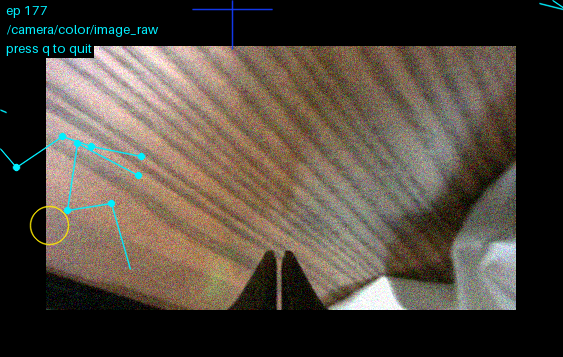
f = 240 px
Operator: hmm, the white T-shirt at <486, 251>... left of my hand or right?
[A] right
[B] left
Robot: [A]
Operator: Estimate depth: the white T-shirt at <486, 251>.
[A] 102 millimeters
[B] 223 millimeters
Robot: [A]
